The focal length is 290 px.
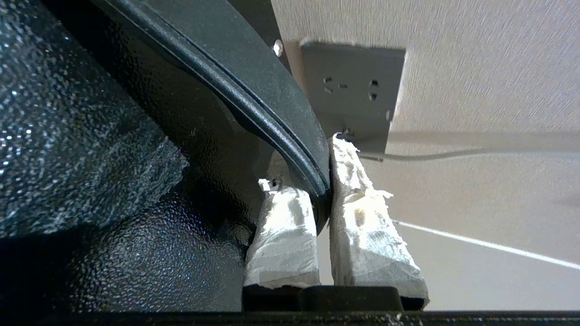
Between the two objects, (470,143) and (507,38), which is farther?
(470,143)

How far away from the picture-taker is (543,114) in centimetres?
24.9

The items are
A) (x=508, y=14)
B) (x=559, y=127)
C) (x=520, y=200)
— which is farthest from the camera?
(x=520, y=200)

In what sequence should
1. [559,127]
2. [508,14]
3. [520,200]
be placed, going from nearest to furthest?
[508,14]
[559,127]
[520,200]

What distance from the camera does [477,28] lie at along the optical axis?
0.212 metres

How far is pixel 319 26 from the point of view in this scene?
258 millimetres

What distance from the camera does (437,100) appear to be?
279mm

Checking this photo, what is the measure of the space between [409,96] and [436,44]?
0.202ft

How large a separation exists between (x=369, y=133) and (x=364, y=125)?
1.6cm

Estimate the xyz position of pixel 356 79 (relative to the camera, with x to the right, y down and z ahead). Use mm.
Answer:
(66, -84, 292)

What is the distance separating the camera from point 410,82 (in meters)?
0.273

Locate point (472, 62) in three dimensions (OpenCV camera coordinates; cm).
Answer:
(14.8, -8.2, 23.5)

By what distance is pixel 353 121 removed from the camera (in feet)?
1.145

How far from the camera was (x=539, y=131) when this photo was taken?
26.5cm

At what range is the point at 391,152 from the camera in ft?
1.230

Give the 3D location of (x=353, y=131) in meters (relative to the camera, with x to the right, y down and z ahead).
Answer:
(0.079, -0.039, 0.367)

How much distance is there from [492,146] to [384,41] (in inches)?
6.55

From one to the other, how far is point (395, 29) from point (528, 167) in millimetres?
215

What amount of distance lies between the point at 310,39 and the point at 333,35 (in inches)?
0.89

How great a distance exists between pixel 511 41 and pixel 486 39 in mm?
16

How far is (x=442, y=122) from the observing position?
0.300m

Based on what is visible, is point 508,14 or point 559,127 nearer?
point 508,14
